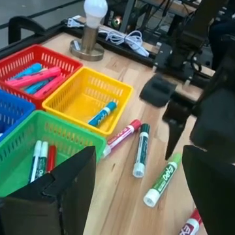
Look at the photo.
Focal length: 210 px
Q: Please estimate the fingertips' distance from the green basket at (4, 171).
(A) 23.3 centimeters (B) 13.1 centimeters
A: A
